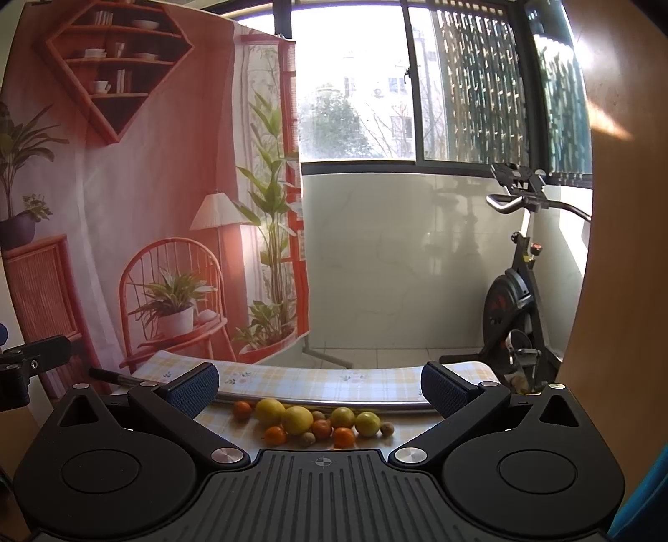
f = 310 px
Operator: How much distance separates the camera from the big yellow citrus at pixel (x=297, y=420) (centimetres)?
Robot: 51.7 cm
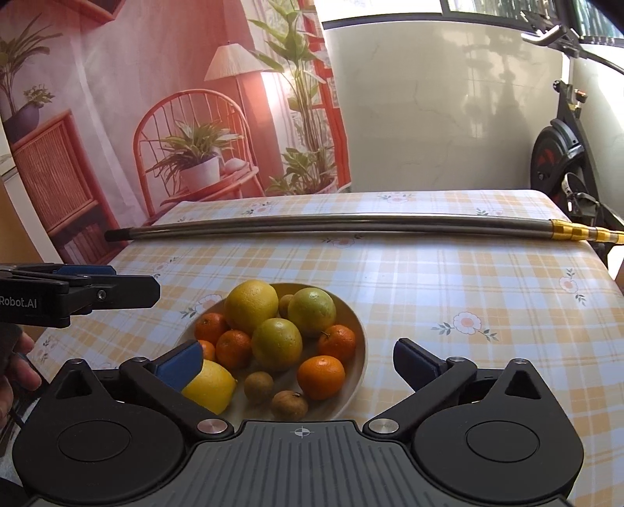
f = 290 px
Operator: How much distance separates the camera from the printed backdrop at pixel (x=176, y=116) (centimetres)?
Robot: 73.1 cm
